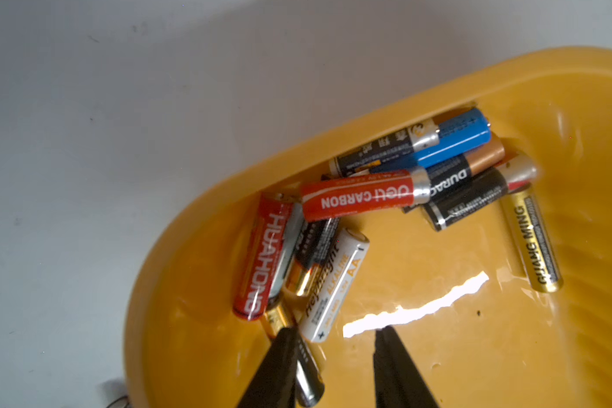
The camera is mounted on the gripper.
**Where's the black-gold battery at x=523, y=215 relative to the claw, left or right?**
Pretty sure it's right.

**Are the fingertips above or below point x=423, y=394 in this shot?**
In the shot, the fingertips are above point x=423, y=394.

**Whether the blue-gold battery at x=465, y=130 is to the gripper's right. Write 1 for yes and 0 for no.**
1

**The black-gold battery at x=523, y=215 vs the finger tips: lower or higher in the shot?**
In the shot, the black-gold battery at x=523, y=215 appears higher than the finger tips.

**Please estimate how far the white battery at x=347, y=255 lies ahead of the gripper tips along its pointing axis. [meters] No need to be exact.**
Close to 0.03m.

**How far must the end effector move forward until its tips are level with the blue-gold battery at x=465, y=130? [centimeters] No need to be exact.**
Estimated 4cm.

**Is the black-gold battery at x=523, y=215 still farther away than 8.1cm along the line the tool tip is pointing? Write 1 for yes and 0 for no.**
0

